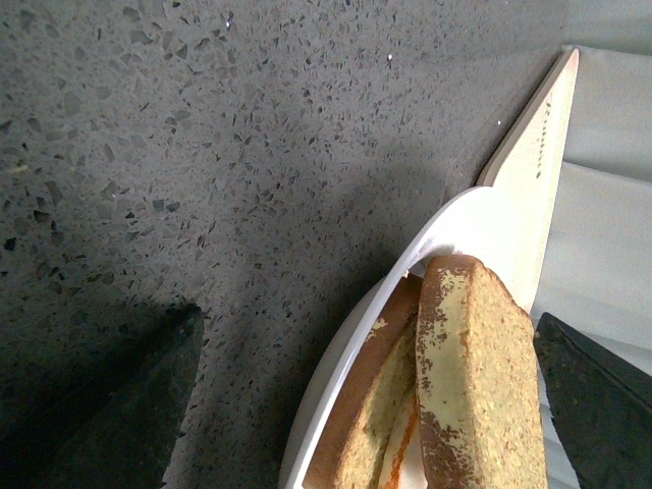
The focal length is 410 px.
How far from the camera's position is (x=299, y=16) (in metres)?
0.10

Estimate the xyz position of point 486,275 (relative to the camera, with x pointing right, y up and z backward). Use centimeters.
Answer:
(6.9, -1.1, -17.3)

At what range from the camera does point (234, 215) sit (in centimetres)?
10.2

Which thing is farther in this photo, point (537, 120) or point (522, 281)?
point (522, 281)

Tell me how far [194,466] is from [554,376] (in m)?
0.10

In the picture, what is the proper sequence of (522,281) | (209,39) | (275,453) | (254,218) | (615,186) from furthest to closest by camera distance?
1. (522,281)
2. (615,186)
3. (275,453)
4. (254,218)
5. (209,39)

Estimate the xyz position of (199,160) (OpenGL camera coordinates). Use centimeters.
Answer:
(-2.8, 2.0, -8.9)

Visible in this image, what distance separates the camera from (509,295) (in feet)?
0.68

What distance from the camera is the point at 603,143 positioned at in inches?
17.31

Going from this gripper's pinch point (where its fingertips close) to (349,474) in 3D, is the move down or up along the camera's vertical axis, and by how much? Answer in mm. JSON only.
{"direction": "down", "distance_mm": 61}

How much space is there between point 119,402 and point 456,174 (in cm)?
20.6

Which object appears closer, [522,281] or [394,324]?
[394,324]

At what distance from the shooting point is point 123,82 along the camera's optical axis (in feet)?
0.23

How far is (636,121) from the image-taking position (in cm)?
40.6

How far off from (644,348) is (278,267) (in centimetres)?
64.7

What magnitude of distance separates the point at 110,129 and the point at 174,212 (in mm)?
21

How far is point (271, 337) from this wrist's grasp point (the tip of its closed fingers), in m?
0.04

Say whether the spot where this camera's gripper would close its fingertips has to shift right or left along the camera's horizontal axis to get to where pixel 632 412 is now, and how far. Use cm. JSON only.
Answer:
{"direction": "right", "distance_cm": 4.4}

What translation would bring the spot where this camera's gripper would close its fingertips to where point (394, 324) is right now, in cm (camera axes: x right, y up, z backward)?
(1.6, -0.9, -5.1)

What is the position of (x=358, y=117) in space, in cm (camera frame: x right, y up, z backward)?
(1.1, 4.4, -13.4)

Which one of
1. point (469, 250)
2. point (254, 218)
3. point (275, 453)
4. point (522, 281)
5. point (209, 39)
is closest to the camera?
point (209, 39)

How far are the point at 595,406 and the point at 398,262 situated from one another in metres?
0.06

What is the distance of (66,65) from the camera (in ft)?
0.21

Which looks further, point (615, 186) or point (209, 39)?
point (615, 186)

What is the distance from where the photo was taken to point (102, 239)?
0.249 ft

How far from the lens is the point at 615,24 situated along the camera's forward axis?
14.60 inches

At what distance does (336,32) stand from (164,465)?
0.386 feet
